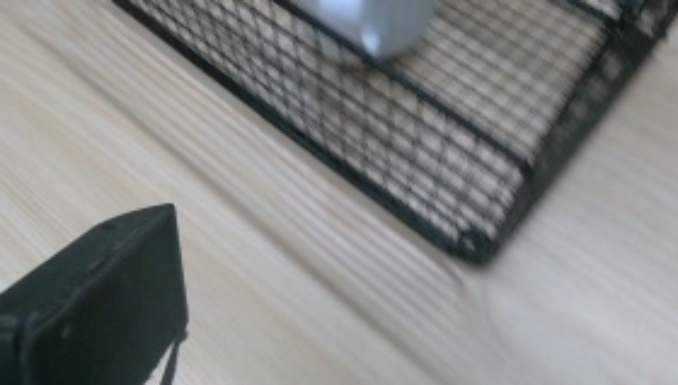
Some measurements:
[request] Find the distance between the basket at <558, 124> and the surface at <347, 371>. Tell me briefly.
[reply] Somewhere around 14.2 cm.
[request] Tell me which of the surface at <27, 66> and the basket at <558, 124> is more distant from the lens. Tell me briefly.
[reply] The surface at <27, 66> is the more distant one.
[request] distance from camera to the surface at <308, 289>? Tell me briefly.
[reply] Estimated at 25.7 cm.
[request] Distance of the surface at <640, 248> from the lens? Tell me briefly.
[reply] Close to 25.7 cm.
